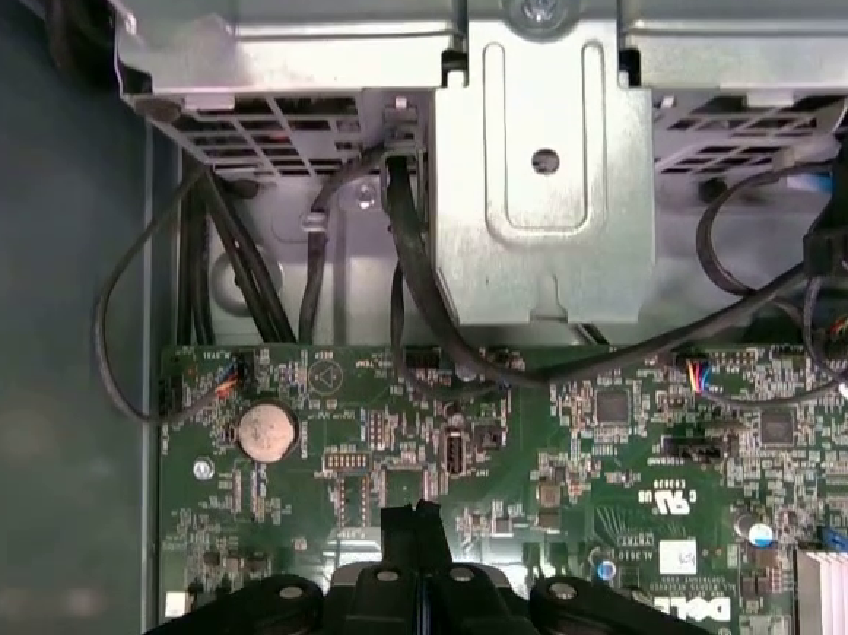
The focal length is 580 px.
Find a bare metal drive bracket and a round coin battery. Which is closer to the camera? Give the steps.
Bare metal drive bracket: at (540, 168), depth ≈ 12.9 cm
Round coin battery: at (266, 434), depth ≈ 20.2 cm
Depths: 12.9 < 20.2
Answer: bare metal drive bracket
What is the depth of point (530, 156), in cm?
12.8
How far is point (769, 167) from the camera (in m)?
0.200
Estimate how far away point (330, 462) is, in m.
0.207
